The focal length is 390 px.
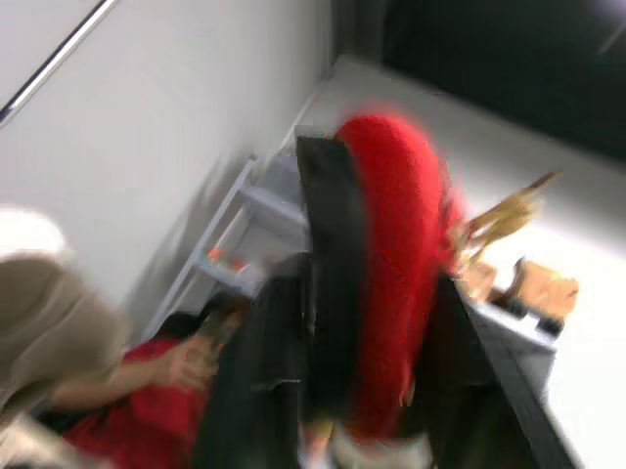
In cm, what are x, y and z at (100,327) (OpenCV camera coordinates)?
(-10.8, 4.8, 19.1)

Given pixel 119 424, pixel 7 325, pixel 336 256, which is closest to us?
pixel 336 256

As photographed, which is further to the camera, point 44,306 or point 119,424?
point 119,424

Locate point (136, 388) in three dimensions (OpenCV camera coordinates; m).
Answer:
(-0.432, 0.374, 0.914)

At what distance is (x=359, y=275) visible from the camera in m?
0.07

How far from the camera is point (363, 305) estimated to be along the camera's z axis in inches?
2.69

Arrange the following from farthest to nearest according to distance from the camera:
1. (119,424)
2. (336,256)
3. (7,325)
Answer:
(119,424)
(7,325)
(336,256)

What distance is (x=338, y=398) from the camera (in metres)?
0.07

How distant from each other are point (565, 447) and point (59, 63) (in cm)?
122.2

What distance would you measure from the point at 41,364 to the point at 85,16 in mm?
1081

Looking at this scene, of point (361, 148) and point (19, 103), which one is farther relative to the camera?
point (19, 103)

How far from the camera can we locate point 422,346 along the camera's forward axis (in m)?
0.07

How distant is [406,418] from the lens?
0.230ft

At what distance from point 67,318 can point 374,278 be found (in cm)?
17.6

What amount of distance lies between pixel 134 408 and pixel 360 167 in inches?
40.36

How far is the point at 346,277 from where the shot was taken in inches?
2.71

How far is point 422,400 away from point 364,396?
11mm

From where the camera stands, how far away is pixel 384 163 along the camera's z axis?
0.07 meters

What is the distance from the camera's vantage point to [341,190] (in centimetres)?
7.2

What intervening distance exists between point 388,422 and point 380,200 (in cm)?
4.1

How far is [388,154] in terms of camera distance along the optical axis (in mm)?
72

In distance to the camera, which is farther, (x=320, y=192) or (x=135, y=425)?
(x=135, y=425)

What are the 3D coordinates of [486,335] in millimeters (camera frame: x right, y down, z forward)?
(29, 18, 65)
